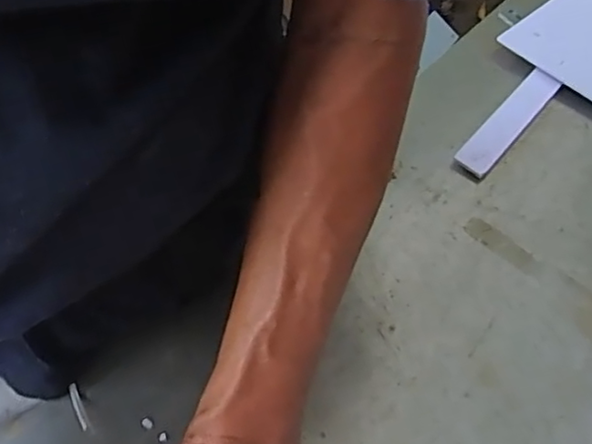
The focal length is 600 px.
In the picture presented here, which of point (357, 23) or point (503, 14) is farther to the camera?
point (503, 14)

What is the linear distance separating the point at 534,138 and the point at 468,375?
0.723 ft

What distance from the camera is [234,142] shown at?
0.292m

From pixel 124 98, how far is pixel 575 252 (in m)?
0.351

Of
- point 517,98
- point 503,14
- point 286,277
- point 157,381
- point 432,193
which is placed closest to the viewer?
point 286,277

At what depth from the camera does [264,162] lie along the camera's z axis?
312mm

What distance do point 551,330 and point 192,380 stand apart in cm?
23.6

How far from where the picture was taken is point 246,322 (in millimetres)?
319

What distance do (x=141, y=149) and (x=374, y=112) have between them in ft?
0.370

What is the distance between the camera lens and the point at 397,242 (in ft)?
1.459

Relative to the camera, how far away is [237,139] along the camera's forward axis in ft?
0.962

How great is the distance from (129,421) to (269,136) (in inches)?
7.68

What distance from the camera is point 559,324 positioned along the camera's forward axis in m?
0.411

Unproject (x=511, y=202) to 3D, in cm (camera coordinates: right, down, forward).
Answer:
(17.0, -1.7, 46.3)

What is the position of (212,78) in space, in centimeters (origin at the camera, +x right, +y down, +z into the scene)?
(-3.7, -6.6, 26.6)

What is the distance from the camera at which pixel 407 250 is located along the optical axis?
44.2 centimetres

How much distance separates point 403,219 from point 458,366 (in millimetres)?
111

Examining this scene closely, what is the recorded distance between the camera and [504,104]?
0.518 metres

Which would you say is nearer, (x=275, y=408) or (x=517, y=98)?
(x=275, y=408)

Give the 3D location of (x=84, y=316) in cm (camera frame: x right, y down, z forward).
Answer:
(-11.2, 4.7, 34.4)

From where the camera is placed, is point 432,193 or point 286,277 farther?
point 432,193

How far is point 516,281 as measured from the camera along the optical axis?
428 millimetres

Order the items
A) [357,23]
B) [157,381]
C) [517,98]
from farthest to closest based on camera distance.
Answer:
[517,98]
[157,381]
[357,23]
